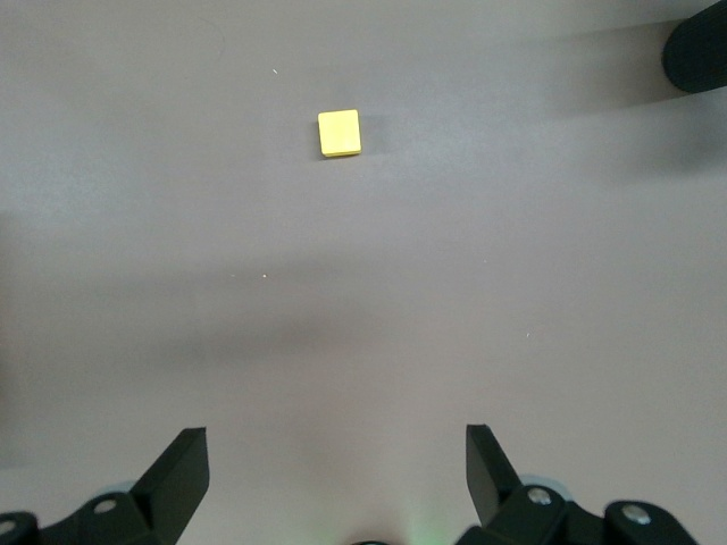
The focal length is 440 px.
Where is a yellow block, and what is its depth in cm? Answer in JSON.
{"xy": [339, 125], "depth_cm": 54.7}
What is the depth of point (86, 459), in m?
0.679
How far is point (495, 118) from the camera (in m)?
0.592
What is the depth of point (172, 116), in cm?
59.0
